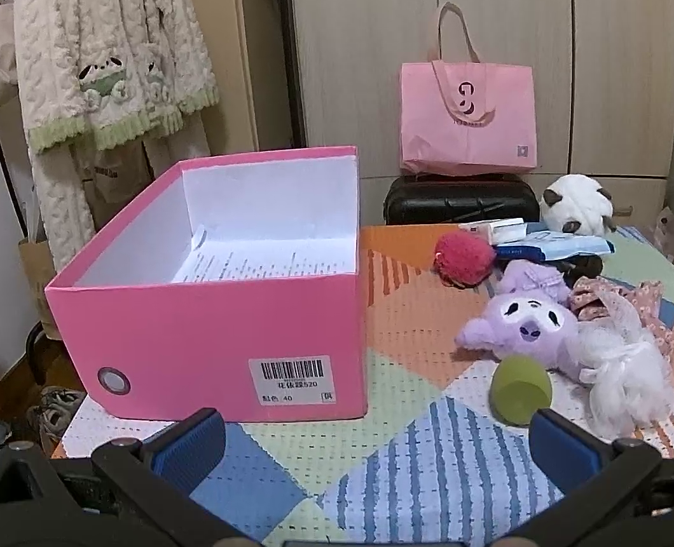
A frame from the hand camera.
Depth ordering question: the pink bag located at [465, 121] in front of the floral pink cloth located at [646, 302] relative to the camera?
no
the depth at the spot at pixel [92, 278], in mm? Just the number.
322
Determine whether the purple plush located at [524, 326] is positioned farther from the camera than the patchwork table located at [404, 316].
no
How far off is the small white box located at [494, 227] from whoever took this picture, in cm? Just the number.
44.0
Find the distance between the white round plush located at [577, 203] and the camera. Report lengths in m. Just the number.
0.426
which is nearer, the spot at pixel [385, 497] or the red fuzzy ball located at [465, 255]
spot at pixel [385, 497]
